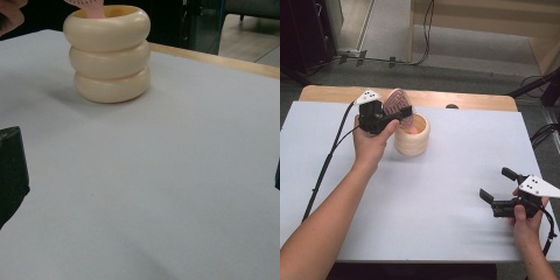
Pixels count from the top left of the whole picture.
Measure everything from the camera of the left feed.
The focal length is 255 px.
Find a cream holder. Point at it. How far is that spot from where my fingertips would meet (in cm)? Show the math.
Where the fingertips would meet: pixel (153, 154), depth ≈ 11.2 cm
Cream holder: pixel (106, 53), depth ≈ 28.3 cm
Forward = object depth − fingertip depth = 28.3 − 11.2 = 17.1 cm
Right of the fingertips ≈ -3.9 cm
Down from the fingertips ≈ -10.3 cm
Straight-line distance = √(forward² + right² + down²) = √(17.1² + (-3.9)² + (-10.3)²) = 20.3 cm
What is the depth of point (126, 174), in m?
0.217
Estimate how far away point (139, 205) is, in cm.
19.0
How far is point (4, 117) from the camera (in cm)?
30.6
